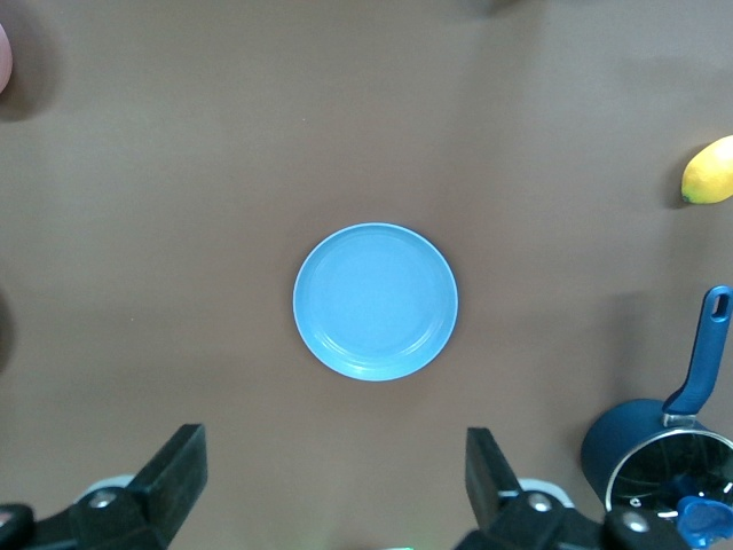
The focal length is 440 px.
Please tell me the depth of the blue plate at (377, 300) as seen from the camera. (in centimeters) That's 55.4 centimeters.
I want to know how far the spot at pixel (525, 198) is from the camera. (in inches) 20.8 inches.
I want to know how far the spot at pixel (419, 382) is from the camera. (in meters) Maybe 0.583 meters.
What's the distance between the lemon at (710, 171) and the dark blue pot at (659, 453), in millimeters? It comes to 326 millimeters.
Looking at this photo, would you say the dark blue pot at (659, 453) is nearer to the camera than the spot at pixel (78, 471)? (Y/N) Y
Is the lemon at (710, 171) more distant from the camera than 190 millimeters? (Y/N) Y
